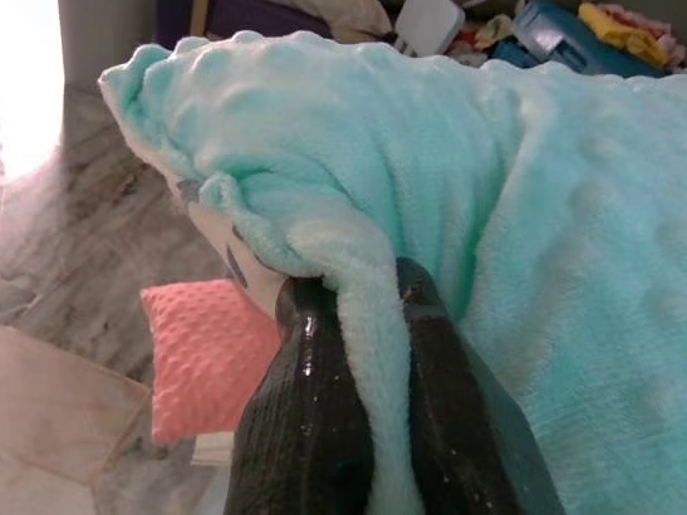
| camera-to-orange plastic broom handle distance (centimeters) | No orange plastic broom handle in view |
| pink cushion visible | Yes |
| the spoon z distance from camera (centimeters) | Spoon not found |
